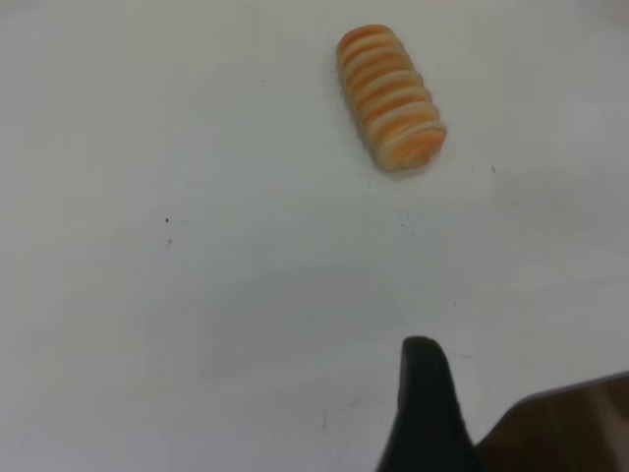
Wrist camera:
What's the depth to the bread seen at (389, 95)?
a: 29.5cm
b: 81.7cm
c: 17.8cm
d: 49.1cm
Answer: d: 49.1cm
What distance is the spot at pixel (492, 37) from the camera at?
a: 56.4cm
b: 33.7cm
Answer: a: 56.4cm
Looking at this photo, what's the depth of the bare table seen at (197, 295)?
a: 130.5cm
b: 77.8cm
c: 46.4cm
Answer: c: 46.4cm
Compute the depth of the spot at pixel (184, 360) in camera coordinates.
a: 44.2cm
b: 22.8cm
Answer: a: 44.2cm
